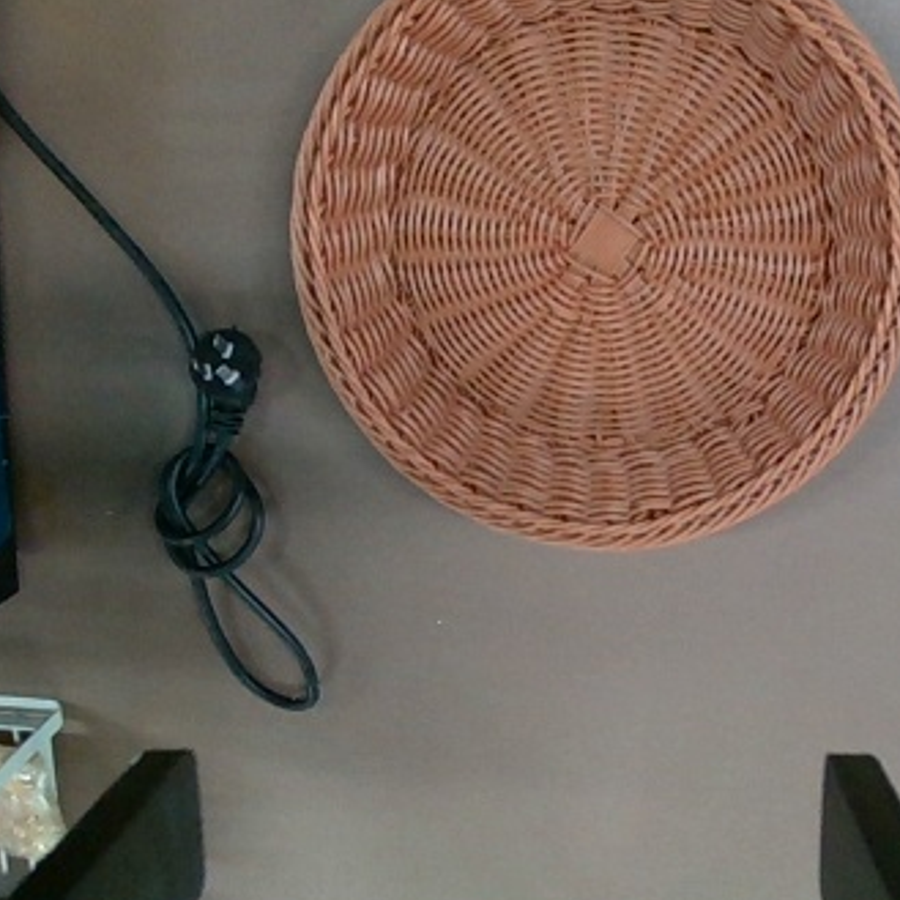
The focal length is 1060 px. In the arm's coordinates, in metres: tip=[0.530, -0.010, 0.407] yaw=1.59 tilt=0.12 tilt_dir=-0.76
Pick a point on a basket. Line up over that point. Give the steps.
Basket: pixel (611, 195)
Spot straight below the gripper: (635, 340)
Gap right in the image ≈ -0.011 m
Gap up in the image ≈ 0.073 m
Image right, in the arm's axes = (cos(yaw), sin(yaw)) = (cos(1.59), sin(1.59)) = (-0.019, 1.000)
Image up, in the arm's axes = (-sin(yaw), cos(yaw)) = (-1.000, -0.019)
Move = gap right × image right + gap up × image up = -0.011 × (-0.019, 1.000) + 0.073 × (-1.000, -0.019) = (-0.073, -0.012) m
Target = tip + move = (0.530, -0.010) + (-0.073, -0.012) = (0.457, -0.022) m
Length of the move = √((-0.073)² + (-0.012)²) = 0.074 m
Lined up to begin with (within 0.02 m)? 0.074 ≥ 0.02, so no
